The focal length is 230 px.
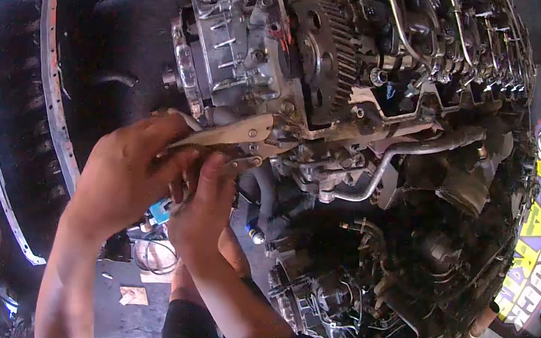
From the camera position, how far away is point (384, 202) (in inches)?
26.72

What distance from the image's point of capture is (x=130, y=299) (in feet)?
3.23

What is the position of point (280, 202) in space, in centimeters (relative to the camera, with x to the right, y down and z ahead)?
(5.3, 17.7, 124.8)

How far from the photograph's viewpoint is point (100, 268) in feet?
3.15

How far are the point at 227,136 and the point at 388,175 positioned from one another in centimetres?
56.9

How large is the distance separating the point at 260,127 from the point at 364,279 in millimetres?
745

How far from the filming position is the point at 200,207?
8.80 inches

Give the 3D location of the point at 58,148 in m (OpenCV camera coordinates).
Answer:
(-0.500, -0.052, 0.377)

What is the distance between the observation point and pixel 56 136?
37.3cm

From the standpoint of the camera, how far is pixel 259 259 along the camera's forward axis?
1.24 m

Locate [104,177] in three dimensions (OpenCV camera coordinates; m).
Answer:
(-0.134, 0.007, 0.154)

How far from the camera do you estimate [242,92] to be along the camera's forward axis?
52.1 centimetres

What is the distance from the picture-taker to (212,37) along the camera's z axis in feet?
1.52

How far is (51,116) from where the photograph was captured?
356 millimetres
